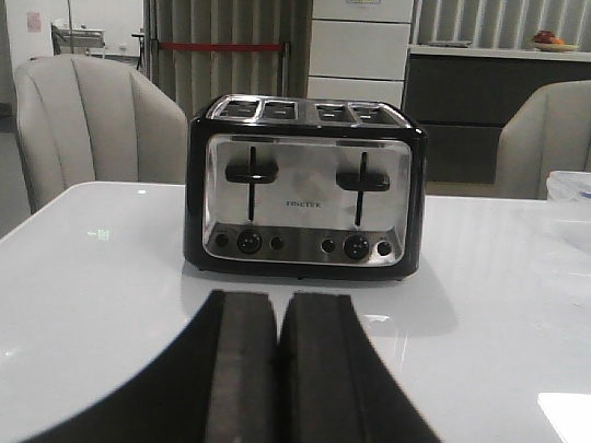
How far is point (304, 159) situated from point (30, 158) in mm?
1060

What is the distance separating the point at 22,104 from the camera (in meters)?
1.335

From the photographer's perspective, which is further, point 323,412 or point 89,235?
point 89,235

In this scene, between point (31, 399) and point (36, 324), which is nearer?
point (31, 399)

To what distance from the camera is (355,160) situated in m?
0.553

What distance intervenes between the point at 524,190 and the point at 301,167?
1.324 m

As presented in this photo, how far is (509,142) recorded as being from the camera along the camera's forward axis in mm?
1657

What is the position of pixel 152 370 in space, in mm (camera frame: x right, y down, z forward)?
(-23, 24, 86)

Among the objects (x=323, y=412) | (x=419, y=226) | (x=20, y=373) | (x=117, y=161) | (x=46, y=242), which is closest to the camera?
(x=323, y=412)

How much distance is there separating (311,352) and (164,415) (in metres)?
0.028

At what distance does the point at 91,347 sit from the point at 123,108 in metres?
1.231

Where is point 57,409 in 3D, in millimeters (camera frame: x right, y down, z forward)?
(-170, 135, 386)

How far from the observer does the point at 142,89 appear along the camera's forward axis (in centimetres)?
158.3

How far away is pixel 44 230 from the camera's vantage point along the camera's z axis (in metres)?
0.707

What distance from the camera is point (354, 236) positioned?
0.579m

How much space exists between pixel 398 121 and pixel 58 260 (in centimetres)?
42.3

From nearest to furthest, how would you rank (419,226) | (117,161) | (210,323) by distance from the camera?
(210,323)
(419,226)
(117,161)

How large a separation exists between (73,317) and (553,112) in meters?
1.585

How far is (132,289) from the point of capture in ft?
1.856

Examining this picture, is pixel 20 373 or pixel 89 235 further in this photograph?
pixel 89 235

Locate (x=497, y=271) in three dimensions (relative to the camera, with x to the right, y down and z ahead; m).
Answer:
(0.245, 0.061, 0.663)

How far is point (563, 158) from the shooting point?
5.504 feet

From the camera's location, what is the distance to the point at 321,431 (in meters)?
0.075
